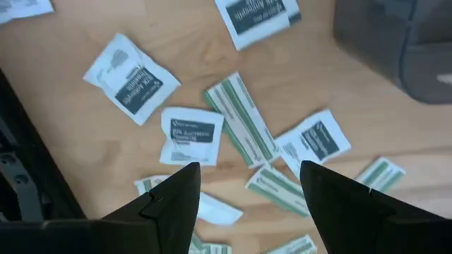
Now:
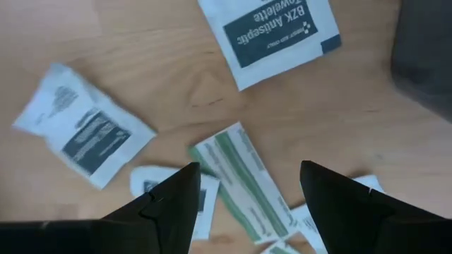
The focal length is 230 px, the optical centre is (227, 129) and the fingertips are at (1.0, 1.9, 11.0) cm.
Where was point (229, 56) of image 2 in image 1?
[230, 27]
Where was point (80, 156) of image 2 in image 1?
[127, 100]
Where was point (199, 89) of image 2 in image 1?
[210, 51]
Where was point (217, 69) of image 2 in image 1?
[221, 36]
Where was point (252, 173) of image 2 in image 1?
[247, 110]
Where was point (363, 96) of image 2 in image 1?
[318, 54]
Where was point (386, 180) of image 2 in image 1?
[339, 115]
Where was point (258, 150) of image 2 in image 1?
[250, 92]
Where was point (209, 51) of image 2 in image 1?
[217, 24]
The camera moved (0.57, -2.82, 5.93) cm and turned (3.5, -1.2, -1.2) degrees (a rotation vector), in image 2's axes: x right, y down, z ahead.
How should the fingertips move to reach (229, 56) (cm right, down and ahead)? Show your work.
In image 1: (230, 27)
Lens distortion: small
Without the rotation = (230, 27) rotated by (-3.5, 1.2, 1.2) degrees = (237, 43)
Shift in y = 43 − 56 = -13 px
Pixels from centre = 43 − 129 = -86 px
Depth = (focal length × move down − pixels from centre × move ahead) ÷ shift = (230 × (-2.82) − (-86) × 5.93) ÷ (-13) = (-648.6 − (-509.98)) ÷ (-13) = -138.62 ÷ (-13) = 10.7 cm
Right of the camera = (x − centre x) × depth ÷ focal length = (229 − 227) × 10.7 ÷ 230 = 0.1 cm
Down from the camera = (y − centre y) × depth ÷ focal length = (56 − 129) × 10.7 ÷ 230 = -3.4 cm
From the fingertips = (right, down, depth) − fingertips = (0.1, -3.4, 10.7) − (1.0, 1.9, 11.0) = (-0.9, -5.3, -0.3) cm
Is that point where the fingertips would close? no
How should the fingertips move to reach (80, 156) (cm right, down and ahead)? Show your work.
In image 1: (127, 100)
Lens distortion: small
Without the rotation = (127, 100) rotated by (-3.5, 1.2, 1.2) degrees = (134, 112)
Shift in x = 134 − 80 = 54 px
Pixels from centre = 134 − 227 = -93 px
Depth = (focal length × move right − pixels from centre × move ahead) ÷ shift = (230 × 0.57 − (-93) × 5.93) ÷ 54 = (131.1 − (-551.49)) ÷ 54 = 682.59 ÷ 54 = 12.6 cm
Right of the camera = (x − centre x) × depth ÷ focal length = (80 − 227) × 12.6 ÷ 230 = -8.1 cm
Down from the camera = (y − centre y) × depth ÷ focal length = (156 − 129) × 12.6 ÷ 230 = 1.5 cm
From the fingertips = (right, down, depth) − fingertips = (-8.1, 1.5, 12.6) − (1.0, 1.9, 11.0) = (-9.1, -0.4, 1.6) cm
Is that point where the fingertips would close? no
